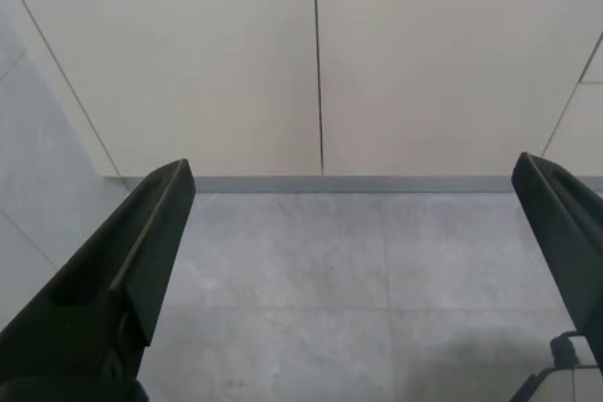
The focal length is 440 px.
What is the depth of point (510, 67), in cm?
70.2
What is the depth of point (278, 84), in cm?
74.2
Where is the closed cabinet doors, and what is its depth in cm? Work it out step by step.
Location: (433, 53)
Opposite edges: (320, 61), (587, 61)
Size in the image = 587 - 320 = 267 px
Physical size ~ 42.6 cm
Depth = focal length * physical size / size in the image = 440 * 42.6 / 267 = 70.2 cm
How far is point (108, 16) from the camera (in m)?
0.65
